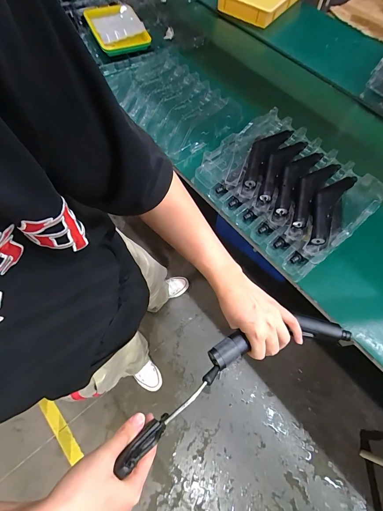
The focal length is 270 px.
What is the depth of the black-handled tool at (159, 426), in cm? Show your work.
Edges: (215, 365), (115, 476)
Physical size across the line of sight: about 18.3 cm
Size in the image = sqrt((215 - 115)^2 + (476 - 365)^2) = 149 px
Depth = focal length * physical size / size in the image = 270 * 18.3 / 149 = 33.2 cm
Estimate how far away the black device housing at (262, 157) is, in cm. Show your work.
Edges: (286, 130), (242, 194)
Physical size across the line of sight: about 21.2 cm
Size in the image = sqrt((286 - 242)^2 + (194 - 130)^2) = 78 px
Depth = focal length * physical size / size in the image = 270 * 21.2 / 78 = 73.4 cm
